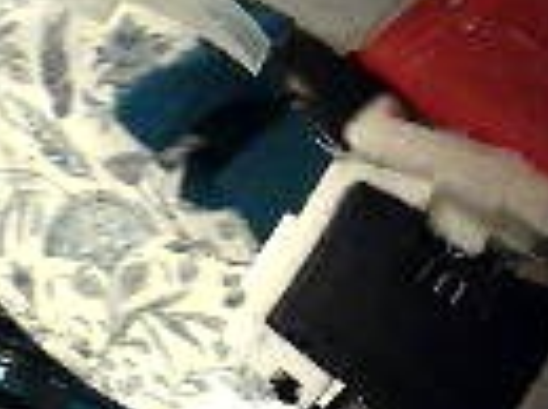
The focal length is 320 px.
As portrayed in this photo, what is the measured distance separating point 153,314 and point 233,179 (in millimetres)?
181

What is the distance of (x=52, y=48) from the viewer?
0.847 ft

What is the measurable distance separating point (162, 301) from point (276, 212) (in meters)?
0.17

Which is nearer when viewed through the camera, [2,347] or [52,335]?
[52,335]

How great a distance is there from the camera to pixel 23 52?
0.831ft

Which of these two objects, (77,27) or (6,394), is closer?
(77,27)

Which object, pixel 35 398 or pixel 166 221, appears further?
pixel 35 398

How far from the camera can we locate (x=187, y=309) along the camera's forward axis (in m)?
0.31

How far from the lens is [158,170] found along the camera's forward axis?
0.937 feet

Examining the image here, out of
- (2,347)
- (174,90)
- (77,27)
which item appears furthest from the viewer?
(2,347)

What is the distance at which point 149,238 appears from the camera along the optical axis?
293 millimetres

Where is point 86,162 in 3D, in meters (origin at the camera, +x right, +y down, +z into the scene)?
(-0.170, -0.050, 0.276)

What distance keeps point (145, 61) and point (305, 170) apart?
172mm

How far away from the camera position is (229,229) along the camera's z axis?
0.982ft

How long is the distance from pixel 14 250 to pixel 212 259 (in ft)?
0.74

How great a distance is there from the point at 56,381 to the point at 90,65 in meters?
0.45

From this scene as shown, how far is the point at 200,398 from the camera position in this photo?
0.32m

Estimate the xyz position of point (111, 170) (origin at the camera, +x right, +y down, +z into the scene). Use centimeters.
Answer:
(-14.6, -3.9, 28.1)

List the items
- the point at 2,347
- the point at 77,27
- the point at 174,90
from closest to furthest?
the point at 174,90 → the point at 77,27 → the point at 2,347

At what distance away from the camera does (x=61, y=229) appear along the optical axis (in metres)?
0.28

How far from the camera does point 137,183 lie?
285 mm

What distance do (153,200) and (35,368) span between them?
14.07 inches

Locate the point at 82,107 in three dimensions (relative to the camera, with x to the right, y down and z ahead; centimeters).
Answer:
(-16.7, -10.2, 26.9)
